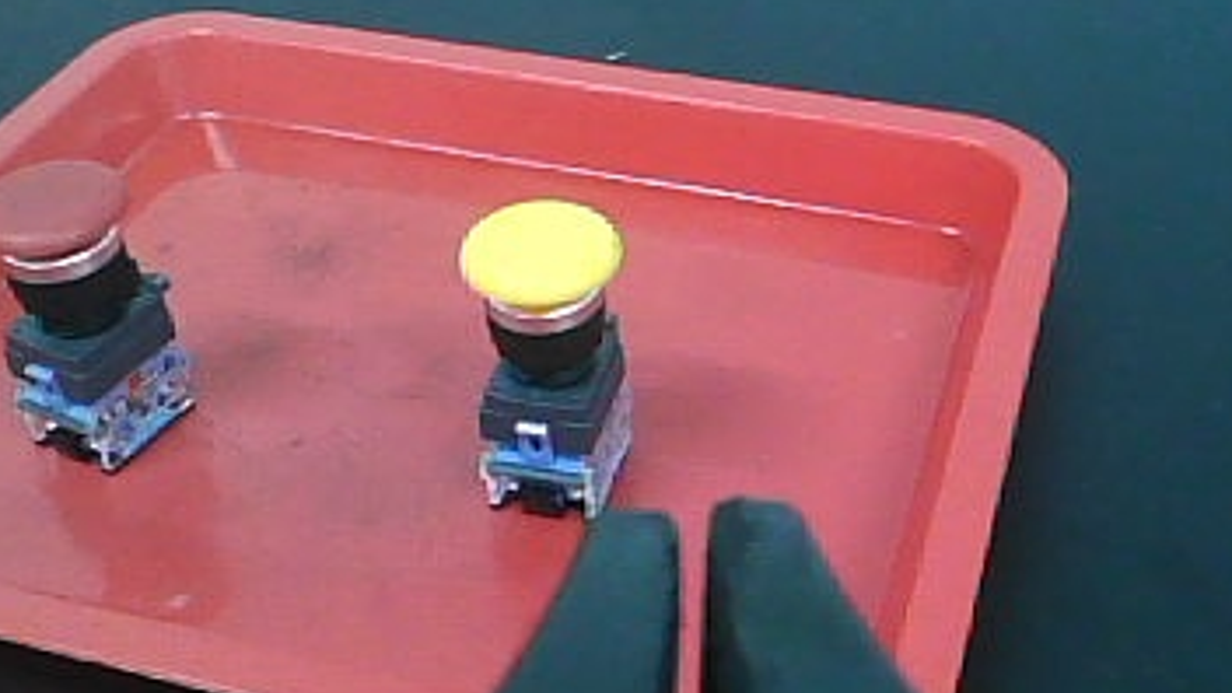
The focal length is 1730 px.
Pushing the red tray located at x=834, y=285 rightward: does that bring it nearer the image centre?
No.

Turn the picture a quarter turn clockwise: would the red-capped button located at x=47, y=208 be below or above the yellow-capped button located at x=537, y=257?
Above.

From the middle of the image, which direction, right or left, should a sideways sweep go so that it meets the red-capped button located at x=47, y=208 on its way to the border?
Left.

